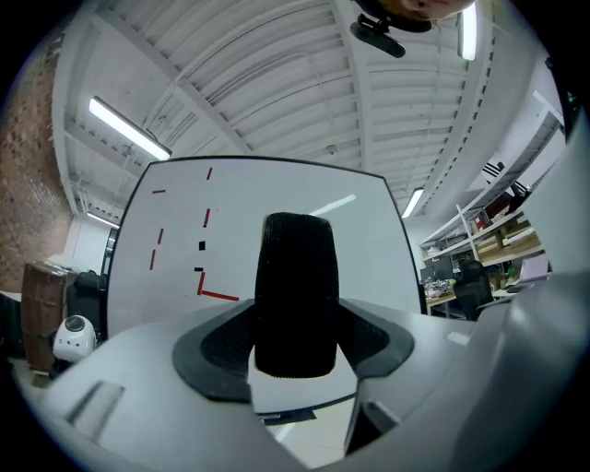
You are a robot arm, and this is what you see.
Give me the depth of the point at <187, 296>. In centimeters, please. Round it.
About 31 cm.

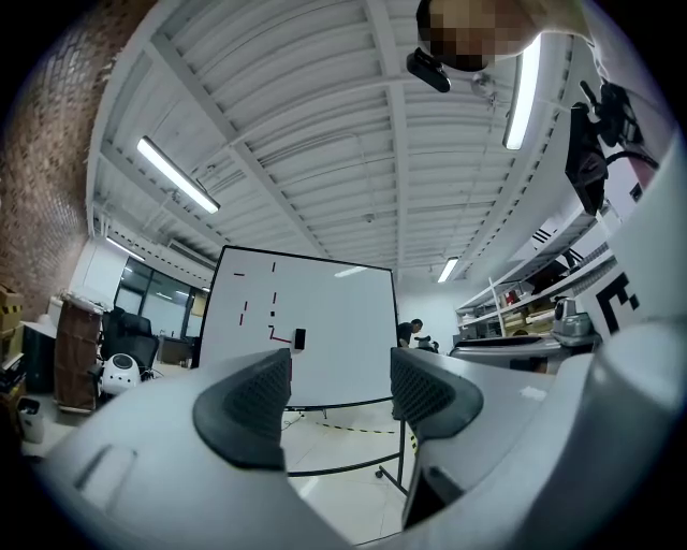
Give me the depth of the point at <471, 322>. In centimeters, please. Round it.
About 301 cm.

